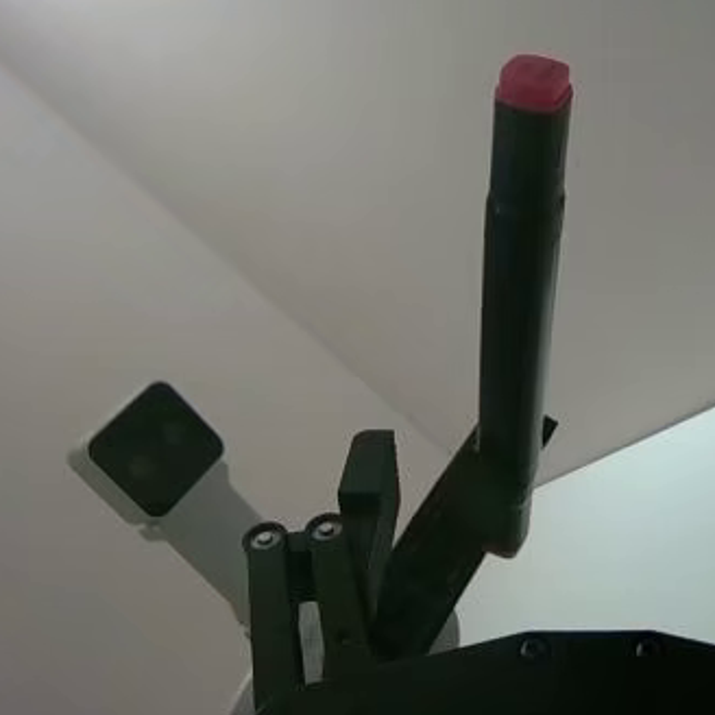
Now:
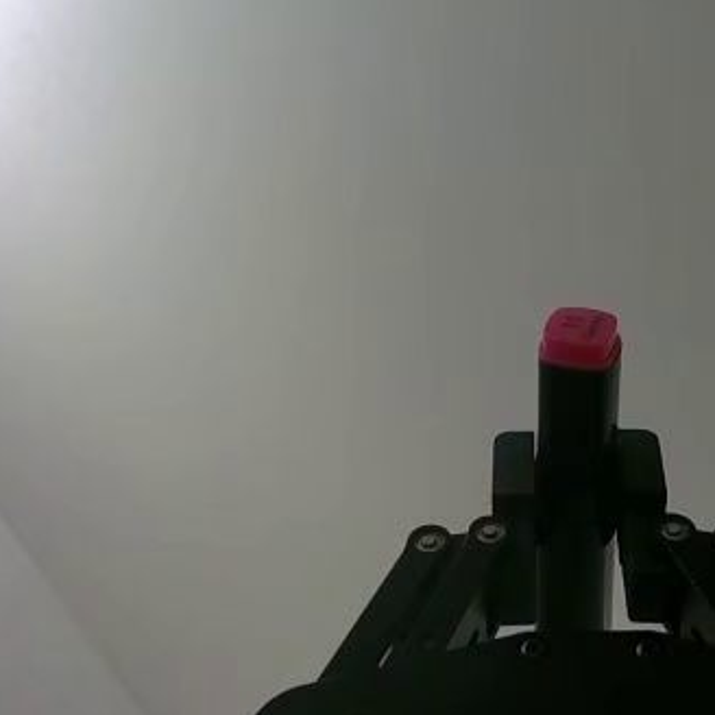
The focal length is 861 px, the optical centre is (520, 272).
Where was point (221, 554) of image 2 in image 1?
[387, 227]
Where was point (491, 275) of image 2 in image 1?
out of view
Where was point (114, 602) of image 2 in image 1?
[312, 291]
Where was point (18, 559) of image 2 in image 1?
[224, 270]
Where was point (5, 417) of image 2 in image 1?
[173, 147]
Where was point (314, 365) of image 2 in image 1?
[422, 17]
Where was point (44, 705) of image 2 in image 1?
[281, 380]
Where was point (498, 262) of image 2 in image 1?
out of view
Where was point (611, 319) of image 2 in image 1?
moved
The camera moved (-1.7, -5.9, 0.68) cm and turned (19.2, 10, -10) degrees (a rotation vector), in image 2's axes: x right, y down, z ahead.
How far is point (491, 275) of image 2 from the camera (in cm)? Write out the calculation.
In image 1: out of view, so can't triangulate
Estimated depth ≈ 50.6 cm
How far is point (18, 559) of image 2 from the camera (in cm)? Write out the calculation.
In image 1: (224, 270)
Lens distortion: too large to triangulate
Estimated depth ≈ 92.4 cm
